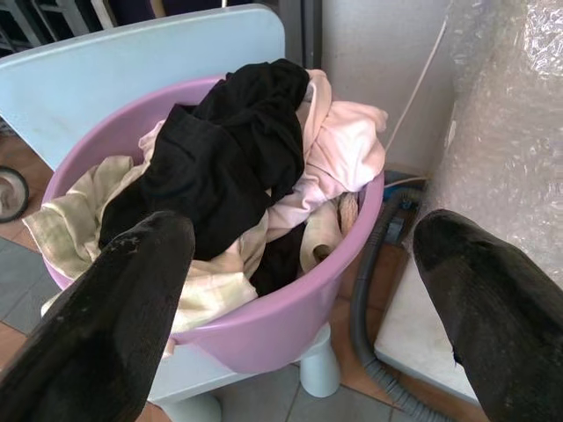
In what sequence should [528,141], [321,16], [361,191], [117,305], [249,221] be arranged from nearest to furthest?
[117,305], [528,141], [249,221], [361,191], [321,16]

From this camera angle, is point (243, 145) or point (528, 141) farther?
point (243, 145)

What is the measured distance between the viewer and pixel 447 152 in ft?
1.029

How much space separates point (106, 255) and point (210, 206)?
9.21 inches

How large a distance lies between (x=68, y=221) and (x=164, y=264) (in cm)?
28.1

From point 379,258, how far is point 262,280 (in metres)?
0.662

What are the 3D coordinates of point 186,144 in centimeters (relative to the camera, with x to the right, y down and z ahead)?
(-9.5, -6.7, 35.4)

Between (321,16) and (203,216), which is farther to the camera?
(321,16)

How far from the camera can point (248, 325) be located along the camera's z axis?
0.264 metres

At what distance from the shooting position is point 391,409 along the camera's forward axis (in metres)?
0.746

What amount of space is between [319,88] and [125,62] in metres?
0.241

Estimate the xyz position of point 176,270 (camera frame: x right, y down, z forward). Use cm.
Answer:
(-2.7, 1.5, 9.0)

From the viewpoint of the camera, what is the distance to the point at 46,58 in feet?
1.345

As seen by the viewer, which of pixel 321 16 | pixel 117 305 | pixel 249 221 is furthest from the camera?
pixel 321 16

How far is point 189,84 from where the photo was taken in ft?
1.454

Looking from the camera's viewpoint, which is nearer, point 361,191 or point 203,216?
point 203,216

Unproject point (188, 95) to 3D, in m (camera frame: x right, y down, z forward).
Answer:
(-0.118, -0.146, 0.448)

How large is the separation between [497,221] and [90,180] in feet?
1.269

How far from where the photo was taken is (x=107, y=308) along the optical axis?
2.33 inches

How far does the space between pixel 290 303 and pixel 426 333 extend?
1.348ft

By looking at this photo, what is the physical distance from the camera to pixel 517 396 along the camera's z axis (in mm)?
63

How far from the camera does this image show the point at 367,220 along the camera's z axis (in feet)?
0.981

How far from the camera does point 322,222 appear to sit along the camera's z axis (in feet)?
1.103
